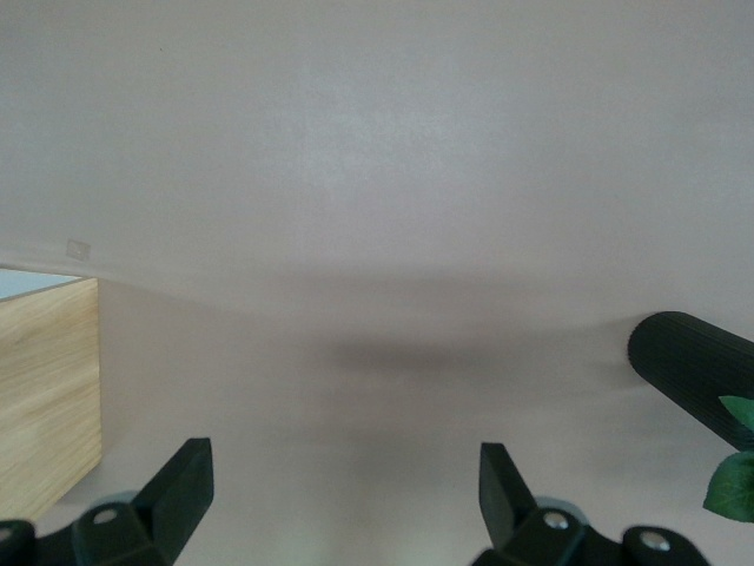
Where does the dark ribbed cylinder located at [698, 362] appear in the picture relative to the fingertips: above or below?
Above.
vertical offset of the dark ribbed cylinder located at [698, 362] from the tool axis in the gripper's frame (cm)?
4.5 cm down.
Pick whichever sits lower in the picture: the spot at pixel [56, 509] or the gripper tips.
The spot at pixel [56, 509].
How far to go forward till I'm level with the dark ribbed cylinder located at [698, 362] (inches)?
Approx. 10.2 in.
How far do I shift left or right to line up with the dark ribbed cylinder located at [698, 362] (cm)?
31.6 cm right.
